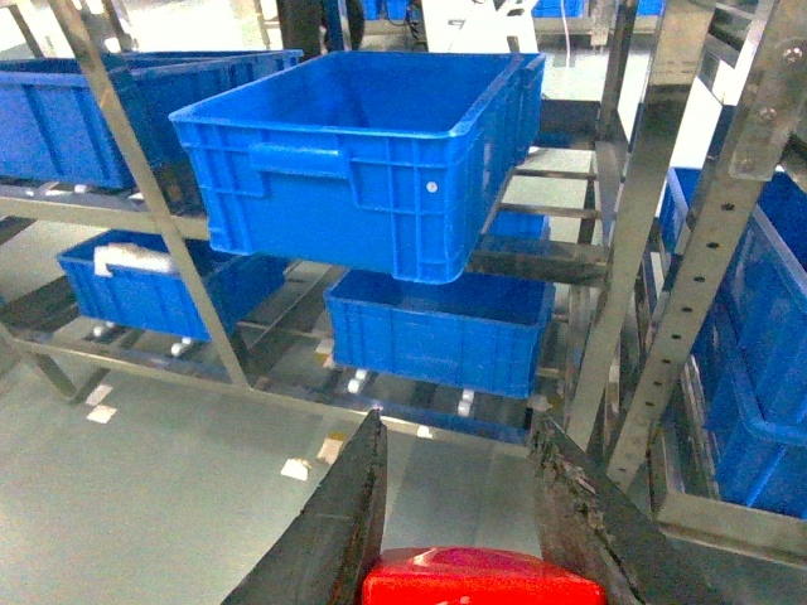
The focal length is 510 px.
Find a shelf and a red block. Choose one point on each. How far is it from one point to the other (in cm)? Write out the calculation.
Shelf: pixel (151, 189), depth ~ 74.8 cm
Red block: pixel (482, 576), depth ~ 6.8 cm
Gap across the image ~ 45.4 cm
Depth gap = 74.8 - 6.8 = 68.0 cm
Straight-line distance = sqrt(gap across the image**2 + depth gap**2) = sqrt(45.4**2 + 68.0**2) = 81.8 cm
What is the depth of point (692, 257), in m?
0.62
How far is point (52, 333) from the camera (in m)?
1.23
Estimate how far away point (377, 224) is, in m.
0.54
